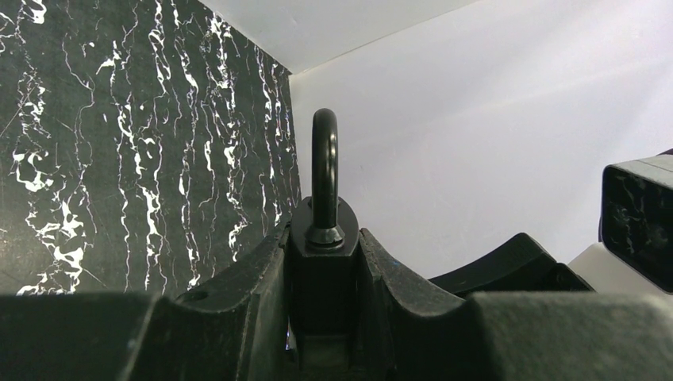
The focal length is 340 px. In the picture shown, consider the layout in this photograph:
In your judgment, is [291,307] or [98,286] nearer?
[291,307]

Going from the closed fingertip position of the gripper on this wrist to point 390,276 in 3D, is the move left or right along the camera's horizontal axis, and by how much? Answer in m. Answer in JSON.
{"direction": "right", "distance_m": 0.018}

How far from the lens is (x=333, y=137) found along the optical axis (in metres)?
0.106

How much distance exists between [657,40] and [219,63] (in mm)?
758

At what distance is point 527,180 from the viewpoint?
2.084 feet

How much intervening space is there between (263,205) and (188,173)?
18.2 cm

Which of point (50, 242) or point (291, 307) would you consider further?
point (50, 242)

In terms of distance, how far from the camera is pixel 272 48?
0.801 m

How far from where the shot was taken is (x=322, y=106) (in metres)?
0.867

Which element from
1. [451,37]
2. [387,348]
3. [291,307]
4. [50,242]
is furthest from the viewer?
[451,37]

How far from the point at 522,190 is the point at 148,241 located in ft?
2.068

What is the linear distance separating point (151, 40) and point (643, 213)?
59.6cm

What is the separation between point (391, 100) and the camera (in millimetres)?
783

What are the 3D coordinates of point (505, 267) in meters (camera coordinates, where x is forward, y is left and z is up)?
(0.155, -0.080, -0.033)

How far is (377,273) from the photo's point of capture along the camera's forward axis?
9.4cm

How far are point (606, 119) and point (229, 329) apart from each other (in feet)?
2.419

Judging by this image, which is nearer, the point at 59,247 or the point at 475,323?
the point at 475,323

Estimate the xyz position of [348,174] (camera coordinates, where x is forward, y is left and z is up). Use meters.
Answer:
(0.807, -0.043, 0.046)

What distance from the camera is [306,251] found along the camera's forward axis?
4.28 inches

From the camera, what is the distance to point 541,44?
2.134ft

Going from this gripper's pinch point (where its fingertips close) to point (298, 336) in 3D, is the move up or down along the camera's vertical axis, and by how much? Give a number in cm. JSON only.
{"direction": "down", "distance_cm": 3.3}

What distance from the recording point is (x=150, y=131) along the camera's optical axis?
18.82 inches

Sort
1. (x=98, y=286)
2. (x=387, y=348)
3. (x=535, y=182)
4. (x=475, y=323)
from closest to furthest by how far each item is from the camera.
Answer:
(x=475, y=323)
(x=387, y=348)
(x=98, y=286)
(x=535, y=182)

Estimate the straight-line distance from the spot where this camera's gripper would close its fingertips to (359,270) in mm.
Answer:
38

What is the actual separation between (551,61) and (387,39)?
347mm

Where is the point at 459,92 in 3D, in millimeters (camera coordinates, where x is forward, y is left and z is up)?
(714, -271, 211)

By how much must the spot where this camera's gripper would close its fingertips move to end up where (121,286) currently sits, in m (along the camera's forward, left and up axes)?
(0.251, 0.243, -0.092)
